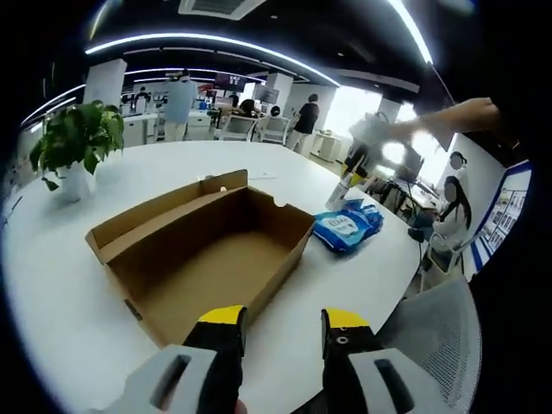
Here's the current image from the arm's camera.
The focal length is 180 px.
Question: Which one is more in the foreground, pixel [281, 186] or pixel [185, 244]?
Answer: Pixel [185, 244]

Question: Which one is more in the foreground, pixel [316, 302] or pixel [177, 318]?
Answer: Pixel [177, 318]

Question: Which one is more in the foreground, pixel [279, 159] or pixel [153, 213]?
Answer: Pixel [153, 213]

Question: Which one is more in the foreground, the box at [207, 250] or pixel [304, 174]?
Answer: The box at [207, 250]

